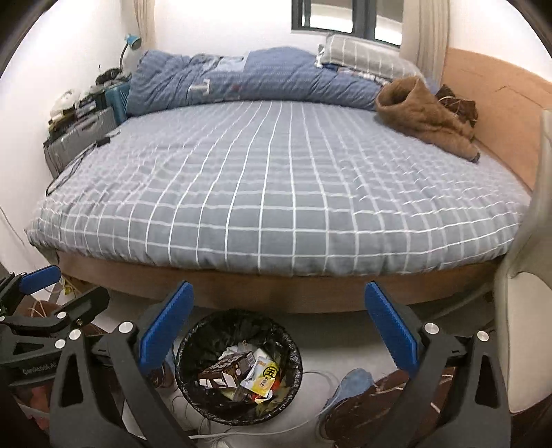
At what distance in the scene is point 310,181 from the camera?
37.9 cm

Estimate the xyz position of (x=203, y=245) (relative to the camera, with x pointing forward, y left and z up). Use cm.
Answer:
(30.3, 11.6, -3.1)

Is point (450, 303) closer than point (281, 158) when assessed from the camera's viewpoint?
No

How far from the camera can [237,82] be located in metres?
0.870

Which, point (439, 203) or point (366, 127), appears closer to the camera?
point (439, 203)

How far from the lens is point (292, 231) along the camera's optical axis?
304 mm

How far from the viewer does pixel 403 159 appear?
486 millimetres

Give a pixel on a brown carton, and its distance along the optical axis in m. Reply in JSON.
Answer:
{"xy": [224, 367], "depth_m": 0.413}

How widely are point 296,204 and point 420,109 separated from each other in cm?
67.9

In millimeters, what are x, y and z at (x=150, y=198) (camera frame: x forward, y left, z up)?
(339, 242, 49)

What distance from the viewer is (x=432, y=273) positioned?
35.7cm

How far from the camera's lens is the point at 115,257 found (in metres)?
0.322

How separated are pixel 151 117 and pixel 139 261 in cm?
94.3

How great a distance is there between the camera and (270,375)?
1.589ft

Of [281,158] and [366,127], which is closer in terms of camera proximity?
[281,158]

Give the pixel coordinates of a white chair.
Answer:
(524, 276)

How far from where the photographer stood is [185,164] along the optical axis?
438mm

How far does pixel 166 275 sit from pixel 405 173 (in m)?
0.575

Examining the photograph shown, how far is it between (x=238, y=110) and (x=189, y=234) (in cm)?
75.0
